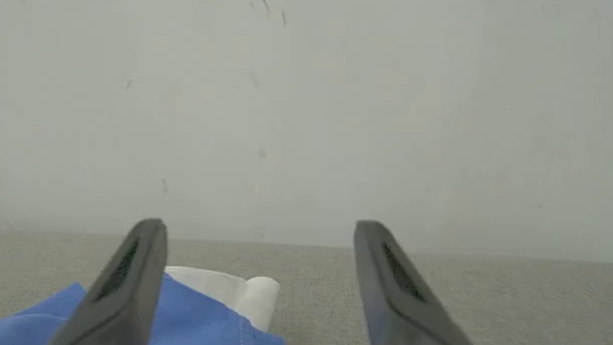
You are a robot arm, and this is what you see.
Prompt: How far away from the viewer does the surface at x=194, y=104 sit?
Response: ~56.0 centimeters

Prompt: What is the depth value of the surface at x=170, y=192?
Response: ~60.7 centimeters

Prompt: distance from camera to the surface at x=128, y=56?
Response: ~54.1 centimeters

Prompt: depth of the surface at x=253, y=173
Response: ~58.9 centimeters

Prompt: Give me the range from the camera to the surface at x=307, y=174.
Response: ~58.6 centimeters

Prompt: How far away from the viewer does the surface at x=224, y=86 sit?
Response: ~54.9 centimeters

